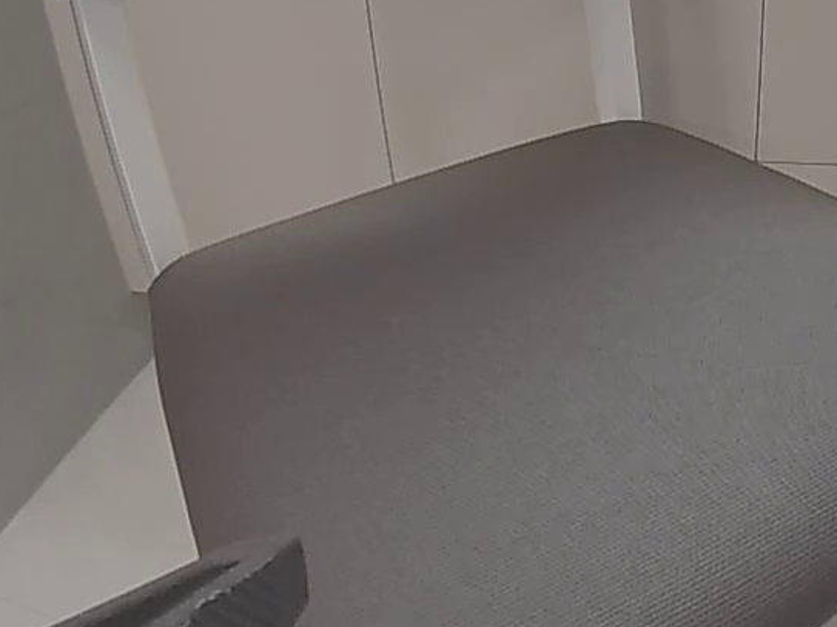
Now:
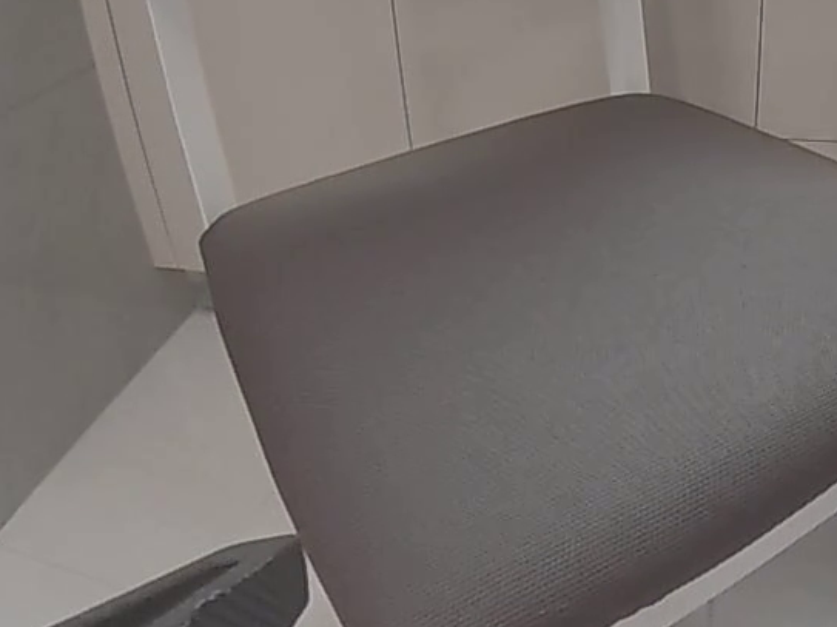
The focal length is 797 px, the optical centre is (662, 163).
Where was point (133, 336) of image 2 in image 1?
[106, 367]
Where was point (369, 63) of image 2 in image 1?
[346, 84]
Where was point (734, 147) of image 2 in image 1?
[732, 183]
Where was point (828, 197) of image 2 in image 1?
out of view
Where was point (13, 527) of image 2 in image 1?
out of view
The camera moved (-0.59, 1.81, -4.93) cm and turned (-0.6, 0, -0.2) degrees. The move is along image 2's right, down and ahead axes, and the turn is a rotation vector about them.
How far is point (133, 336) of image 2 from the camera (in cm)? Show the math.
Same point in image 1: (106, 367)
Lens distortion: too large to triangulate
Depth ~ 92.4 cm
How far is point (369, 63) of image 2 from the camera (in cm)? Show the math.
Same point in image 1: (346, 84)
Lens distortion: too large to triangulate
Depth ~ 83.0 cm
